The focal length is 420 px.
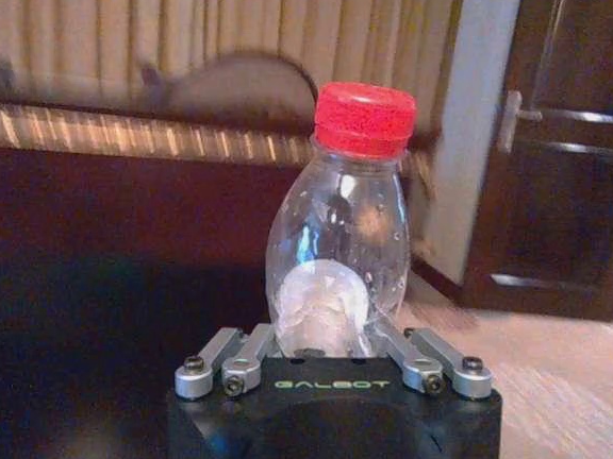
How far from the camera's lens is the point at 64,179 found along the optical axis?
1.188 feet

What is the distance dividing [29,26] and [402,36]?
2033mm

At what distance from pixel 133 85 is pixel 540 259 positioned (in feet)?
7.310

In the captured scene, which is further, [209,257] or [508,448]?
[508,448]

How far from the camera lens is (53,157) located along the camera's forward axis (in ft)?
1.163

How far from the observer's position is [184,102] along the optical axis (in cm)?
180.4

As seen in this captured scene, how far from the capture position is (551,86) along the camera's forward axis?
173.3 centimetres

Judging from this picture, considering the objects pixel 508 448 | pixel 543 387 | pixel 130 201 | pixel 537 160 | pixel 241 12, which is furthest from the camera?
pixel 241 12

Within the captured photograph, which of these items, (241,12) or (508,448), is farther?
(241,12)

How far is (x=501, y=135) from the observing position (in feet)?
5.836

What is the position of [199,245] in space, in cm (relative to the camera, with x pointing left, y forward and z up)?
(10.5, 40.7, -1.6)

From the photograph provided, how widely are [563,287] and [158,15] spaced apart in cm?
241.6

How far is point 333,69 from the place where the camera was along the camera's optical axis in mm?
2445

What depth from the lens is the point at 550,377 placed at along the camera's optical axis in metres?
1.494

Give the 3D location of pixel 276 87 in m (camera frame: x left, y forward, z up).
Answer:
(0.137, 1.862, 0.639)

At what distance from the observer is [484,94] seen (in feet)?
6.250

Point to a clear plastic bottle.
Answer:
(336,256)

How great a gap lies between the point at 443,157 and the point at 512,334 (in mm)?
954
